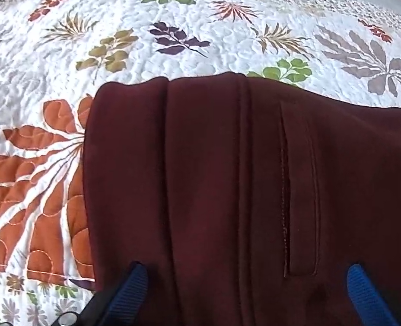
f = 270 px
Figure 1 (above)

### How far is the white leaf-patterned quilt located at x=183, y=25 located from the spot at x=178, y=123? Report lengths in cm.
22.9 centimetres.

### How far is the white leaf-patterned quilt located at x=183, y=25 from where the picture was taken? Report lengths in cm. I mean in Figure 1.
29.0 centimetres.

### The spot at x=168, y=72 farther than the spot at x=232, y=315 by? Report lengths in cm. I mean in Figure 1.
12.9 centimetres.

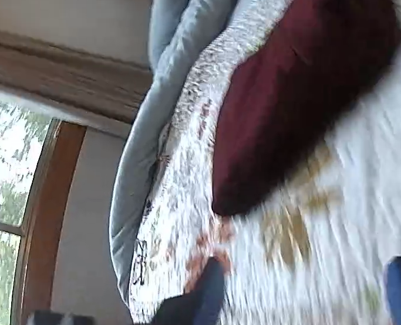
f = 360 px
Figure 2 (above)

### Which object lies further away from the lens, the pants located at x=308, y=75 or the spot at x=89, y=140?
The spot at x=89, y=140.

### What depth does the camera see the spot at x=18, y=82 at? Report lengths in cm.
146.0 centimetres.

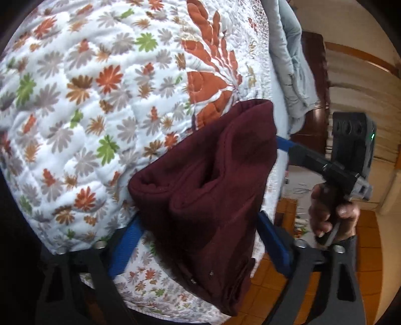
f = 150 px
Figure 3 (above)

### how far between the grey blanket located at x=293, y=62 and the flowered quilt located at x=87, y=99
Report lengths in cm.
101.5 centimetres.

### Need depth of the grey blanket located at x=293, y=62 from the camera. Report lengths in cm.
60.5 centimetres.

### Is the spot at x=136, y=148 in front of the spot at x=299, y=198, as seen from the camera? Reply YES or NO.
YES.

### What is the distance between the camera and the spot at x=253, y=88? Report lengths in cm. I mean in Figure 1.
13.1 centimetres.

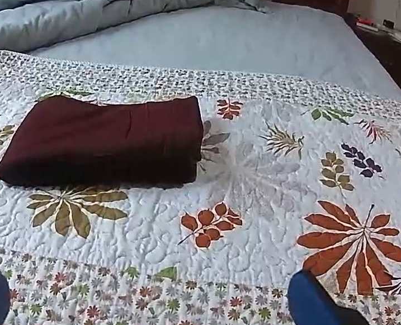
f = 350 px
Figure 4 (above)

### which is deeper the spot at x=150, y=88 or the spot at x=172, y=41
The spot at x=172, y=41.

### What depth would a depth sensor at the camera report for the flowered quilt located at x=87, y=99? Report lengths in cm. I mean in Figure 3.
4.8 centimetres.

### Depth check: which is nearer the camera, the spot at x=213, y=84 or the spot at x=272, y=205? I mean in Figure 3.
The spot at x=213, y=84.

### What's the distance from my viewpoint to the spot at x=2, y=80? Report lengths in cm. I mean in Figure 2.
142.9 centimetres.

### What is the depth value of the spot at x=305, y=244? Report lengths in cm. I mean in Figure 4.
41.8 centimetres.

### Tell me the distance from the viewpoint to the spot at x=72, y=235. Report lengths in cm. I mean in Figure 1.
12.3 centimetres.

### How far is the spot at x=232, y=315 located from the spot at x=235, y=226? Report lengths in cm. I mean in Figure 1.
3.7 centimetres.

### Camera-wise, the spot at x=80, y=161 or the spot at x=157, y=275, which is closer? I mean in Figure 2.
The spot at x=157, y=275.

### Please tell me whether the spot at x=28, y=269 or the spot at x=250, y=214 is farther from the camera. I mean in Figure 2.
The spot at x=28, y=269.

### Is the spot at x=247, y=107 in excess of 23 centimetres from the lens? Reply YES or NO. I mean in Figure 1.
NO.

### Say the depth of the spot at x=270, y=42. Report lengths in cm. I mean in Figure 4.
110.9 centimetres.

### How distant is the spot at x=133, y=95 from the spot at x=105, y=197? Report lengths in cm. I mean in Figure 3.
5.3 centimetres.

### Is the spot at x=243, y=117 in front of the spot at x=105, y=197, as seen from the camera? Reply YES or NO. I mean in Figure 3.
NO.

